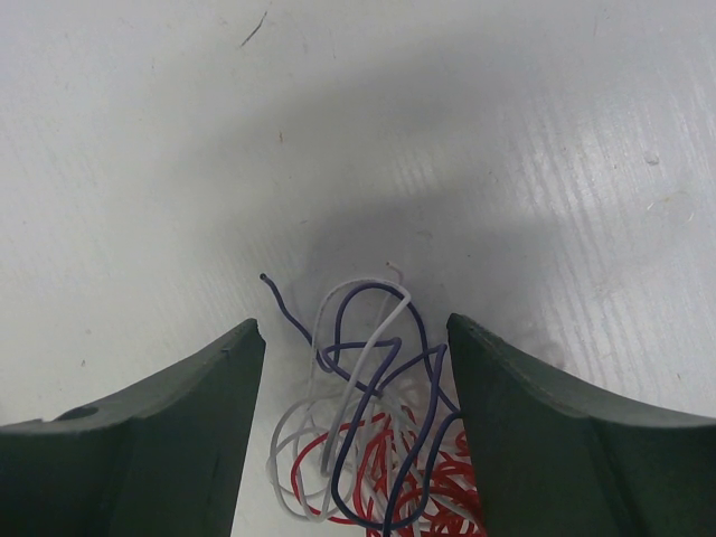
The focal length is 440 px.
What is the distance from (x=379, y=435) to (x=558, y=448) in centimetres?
10.7

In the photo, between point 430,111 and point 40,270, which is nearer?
point 430,111

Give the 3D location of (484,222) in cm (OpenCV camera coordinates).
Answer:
(4.1, -1.7, 14.3)

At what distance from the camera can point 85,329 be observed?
19.4cm

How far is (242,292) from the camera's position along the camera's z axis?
0.559 feet

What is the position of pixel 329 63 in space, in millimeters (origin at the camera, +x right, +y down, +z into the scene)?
(-10, -70, 144)

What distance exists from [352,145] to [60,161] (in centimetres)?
12.5

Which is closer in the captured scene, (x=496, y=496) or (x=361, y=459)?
(x=496, y=496)

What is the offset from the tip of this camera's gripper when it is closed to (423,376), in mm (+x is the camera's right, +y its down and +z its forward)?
(25, 20, 10)

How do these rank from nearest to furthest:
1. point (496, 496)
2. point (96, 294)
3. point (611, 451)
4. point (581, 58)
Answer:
point (611, 451) → point (496, 496) → point (581, 58) → point (96, 294)

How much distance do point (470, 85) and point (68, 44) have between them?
6.03 inches

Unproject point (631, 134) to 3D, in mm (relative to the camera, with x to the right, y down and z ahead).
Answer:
(80, -41, 128)

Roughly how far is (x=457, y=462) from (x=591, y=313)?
0.236ft

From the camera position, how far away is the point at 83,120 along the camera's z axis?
172mm

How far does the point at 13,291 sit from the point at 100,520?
0.188 meters

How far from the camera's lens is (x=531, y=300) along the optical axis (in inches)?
5.68

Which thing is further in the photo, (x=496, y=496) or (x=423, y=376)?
(x=423, y=376)

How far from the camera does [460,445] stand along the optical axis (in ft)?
0.526

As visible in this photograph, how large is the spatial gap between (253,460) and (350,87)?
15.4 cm

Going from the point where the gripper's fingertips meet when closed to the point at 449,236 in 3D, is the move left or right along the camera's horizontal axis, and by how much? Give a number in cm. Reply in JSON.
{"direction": "right", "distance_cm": 3.2}

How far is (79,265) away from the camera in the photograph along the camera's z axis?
187 millimetres

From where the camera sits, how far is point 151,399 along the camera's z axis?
0.264ft

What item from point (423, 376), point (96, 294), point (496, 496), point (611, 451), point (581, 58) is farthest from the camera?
point (96, 294)

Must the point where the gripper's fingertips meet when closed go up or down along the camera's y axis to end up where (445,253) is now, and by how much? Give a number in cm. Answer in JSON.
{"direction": "up", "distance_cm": 2.5}

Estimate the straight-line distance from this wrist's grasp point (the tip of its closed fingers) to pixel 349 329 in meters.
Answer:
0.014

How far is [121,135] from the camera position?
0.555 ft

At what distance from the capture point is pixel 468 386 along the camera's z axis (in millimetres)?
127
